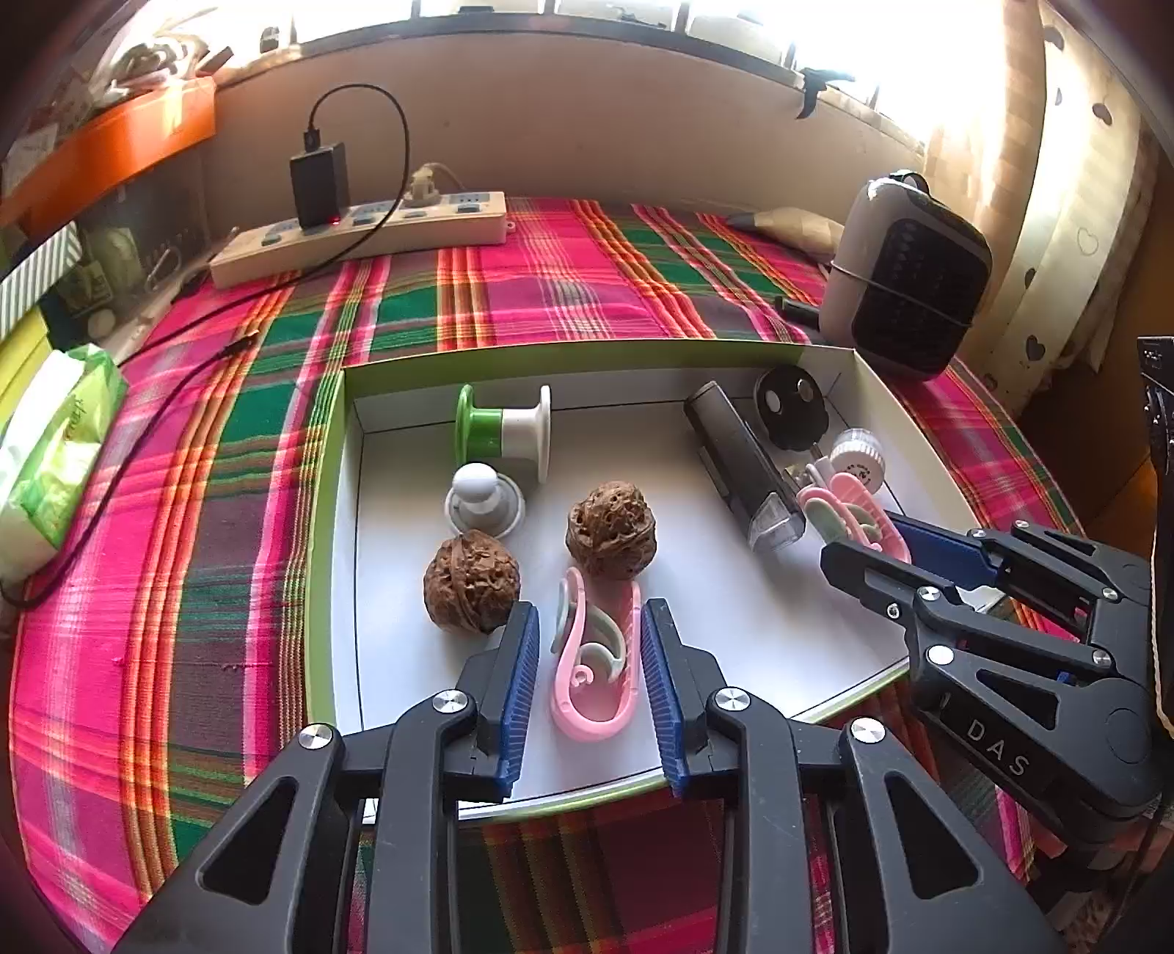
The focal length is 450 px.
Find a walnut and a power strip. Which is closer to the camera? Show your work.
Walnut: at (470, 577), depth ≈ 11.5 cm
Power strip: at (467, 216), depth ≈ 27.7 cm
Depths: 11.5 < 27.7
Answer: walnut
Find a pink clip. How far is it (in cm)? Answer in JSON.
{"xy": [588, 707], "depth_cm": 11.1}
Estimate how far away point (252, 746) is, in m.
0.095
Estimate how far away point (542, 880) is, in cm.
8.9
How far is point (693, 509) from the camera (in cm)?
16.6
